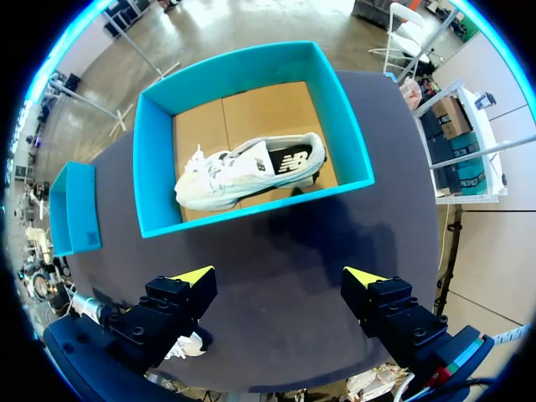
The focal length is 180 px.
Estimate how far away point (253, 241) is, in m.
0.362
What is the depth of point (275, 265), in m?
0.362
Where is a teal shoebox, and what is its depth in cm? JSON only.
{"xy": [228, 74], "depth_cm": 28.4}
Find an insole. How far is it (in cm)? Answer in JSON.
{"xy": [287, 159], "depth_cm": 31.7}
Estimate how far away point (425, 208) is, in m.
0.364
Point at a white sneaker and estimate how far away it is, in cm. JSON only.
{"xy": [265, 163], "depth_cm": 25.2}
